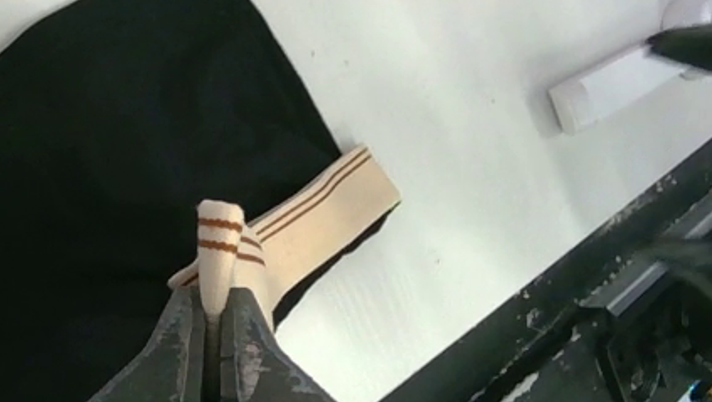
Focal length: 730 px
Seen from the camera, the point at [596, 387] lies further off than the point at [100, 54] by about 0.185 meters.
Between the point at [377, 24] and the point at [164, 369], the more distant from the lens is the point at [377, 24].
The point at [596, 387] lies at a distance from the point at [601, 380] of about 0.007 meters.
The point at [212, 308] is at a depth of 0.123 meters.
